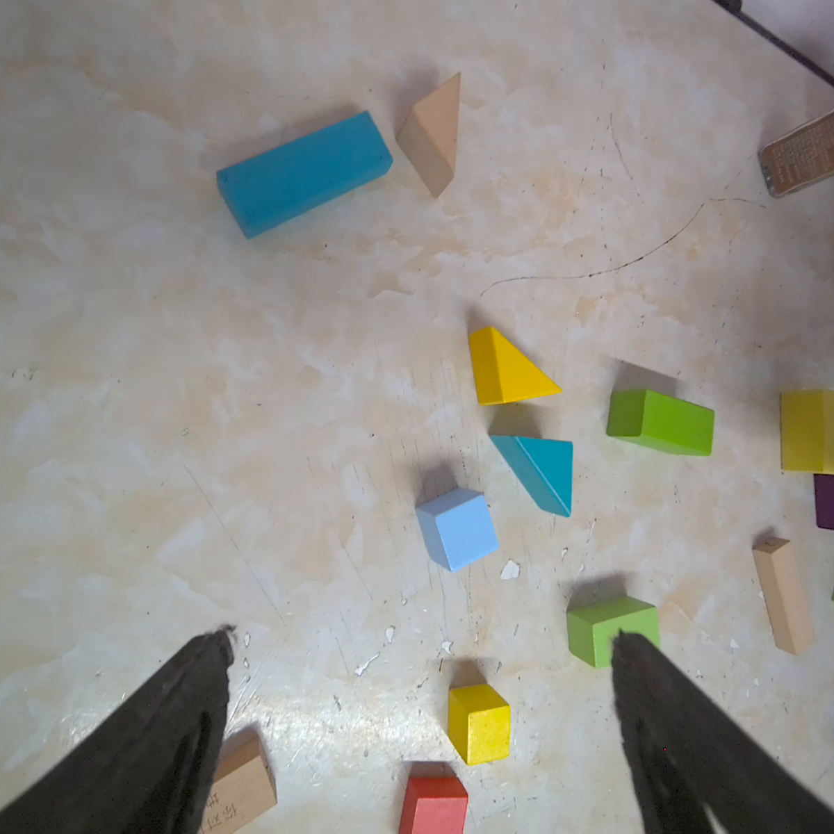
Operator: After giving the photo a quarter turn to the left, is the gripper below or above the light-blue block at (306, 172)?
(A) below
(B) above
Robot: B
Operator: If the light-blue block at (306, 172) were nudged slightly to the right from the camera's view, would the light-blue block at (306, 172) and the small yellow cube at (478, 710) end up closer together or further apart?
(A) closer together
(B) further apart
Robot: A
